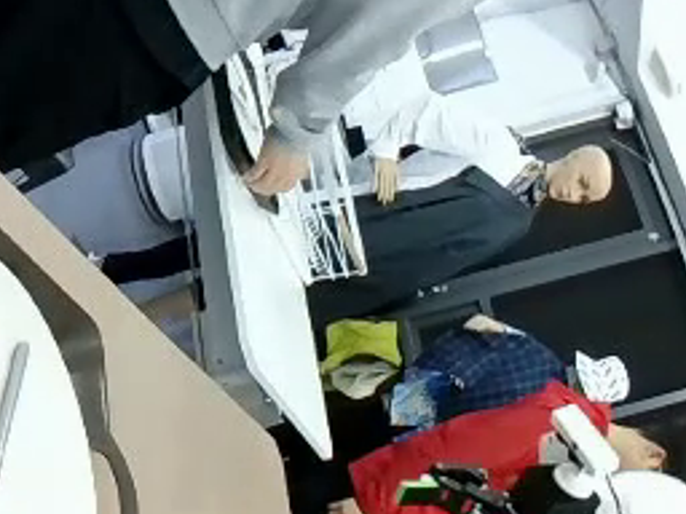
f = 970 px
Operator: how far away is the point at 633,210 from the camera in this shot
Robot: 422.3 cm
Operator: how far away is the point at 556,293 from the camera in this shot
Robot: 420.0 cm
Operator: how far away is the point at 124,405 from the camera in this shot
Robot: 81.5 cm
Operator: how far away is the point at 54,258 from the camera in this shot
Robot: 74.3 cm
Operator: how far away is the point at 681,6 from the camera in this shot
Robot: 374.0 cm
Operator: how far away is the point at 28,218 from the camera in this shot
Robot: 70.9 cm
